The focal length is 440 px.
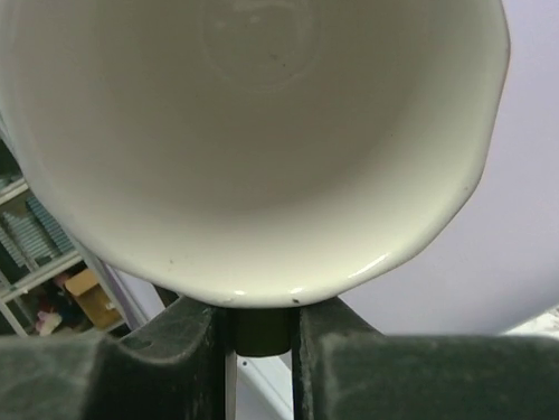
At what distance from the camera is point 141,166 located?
0.102 meters

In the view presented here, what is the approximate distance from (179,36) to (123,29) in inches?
0.51

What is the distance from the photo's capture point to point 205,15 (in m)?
0.104

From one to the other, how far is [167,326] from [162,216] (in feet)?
0.084

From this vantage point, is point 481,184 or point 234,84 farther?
point 481,184

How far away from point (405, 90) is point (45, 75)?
0.255 feet

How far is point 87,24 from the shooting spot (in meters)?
0.093

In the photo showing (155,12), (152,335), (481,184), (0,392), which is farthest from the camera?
(481,184)

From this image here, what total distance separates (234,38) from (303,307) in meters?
0.067

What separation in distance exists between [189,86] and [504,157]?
777 mm

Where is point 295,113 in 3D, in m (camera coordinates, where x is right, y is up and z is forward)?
(0.004, 0.025, 0.113)

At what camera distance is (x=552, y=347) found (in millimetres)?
34

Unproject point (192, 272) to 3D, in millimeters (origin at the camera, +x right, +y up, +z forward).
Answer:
(-18, -13, 94)

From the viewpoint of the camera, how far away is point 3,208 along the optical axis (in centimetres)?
242.0

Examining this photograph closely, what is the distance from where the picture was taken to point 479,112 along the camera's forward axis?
8.8cm

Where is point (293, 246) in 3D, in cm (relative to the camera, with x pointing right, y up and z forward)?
(0.3, -0.8, 10.1)

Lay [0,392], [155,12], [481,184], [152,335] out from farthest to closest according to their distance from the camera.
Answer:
1. [481,184]
2. [155,12]
3. [152,335]
4. [0,392]

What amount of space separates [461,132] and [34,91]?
3.46 inches

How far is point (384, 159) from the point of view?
103mm

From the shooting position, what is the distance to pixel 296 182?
109mm

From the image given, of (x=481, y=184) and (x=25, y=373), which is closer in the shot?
(x=25, y=373)

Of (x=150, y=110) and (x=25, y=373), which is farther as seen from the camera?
(x=150, y=110)

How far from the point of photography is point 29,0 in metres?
0.084
